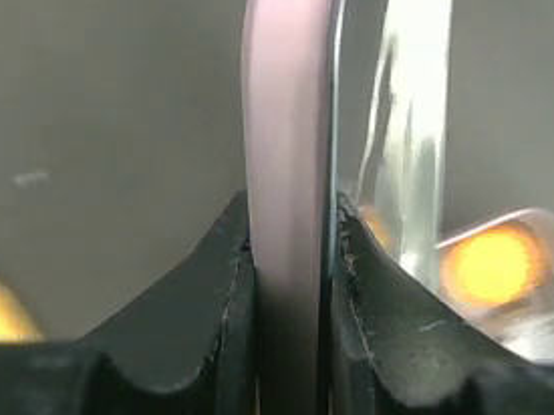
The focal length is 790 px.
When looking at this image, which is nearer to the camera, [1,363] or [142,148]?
[1,363]

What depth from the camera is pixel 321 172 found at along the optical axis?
0.10 metres

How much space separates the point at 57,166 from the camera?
404 millimetres

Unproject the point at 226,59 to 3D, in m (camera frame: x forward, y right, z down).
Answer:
(0.443, -0.029, -0.085)

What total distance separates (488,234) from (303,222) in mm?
355

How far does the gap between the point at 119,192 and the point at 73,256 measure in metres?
0.04

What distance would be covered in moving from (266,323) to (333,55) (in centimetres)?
3.7

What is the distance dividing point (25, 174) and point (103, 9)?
0.10 meters

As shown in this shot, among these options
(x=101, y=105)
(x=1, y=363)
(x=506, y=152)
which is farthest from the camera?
(x=506, y=152)

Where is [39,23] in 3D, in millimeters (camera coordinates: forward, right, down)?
(414, -127, -99)

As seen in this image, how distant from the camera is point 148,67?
42.8cm

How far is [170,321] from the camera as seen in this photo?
89mm

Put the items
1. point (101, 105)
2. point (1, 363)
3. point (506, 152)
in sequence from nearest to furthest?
1. point (1, 363)
2. point (101, 105)
3. point (506, 152)

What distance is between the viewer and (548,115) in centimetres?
50.3

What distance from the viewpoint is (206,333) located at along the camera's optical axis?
85mm

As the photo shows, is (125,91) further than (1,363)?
Yes

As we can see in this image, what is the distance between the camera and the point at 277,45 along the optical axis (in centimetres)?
9.1

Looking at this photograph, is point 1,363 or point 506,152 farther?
point 506,152

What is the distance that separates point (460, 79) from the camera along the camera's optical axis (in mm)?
487

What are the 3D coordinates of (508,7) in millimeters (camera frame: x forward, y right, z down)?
(510, 154, -133)

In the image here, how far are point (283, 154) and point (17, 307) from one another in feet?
1.05

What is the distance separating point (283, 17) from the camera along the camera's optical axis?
90 millimetres
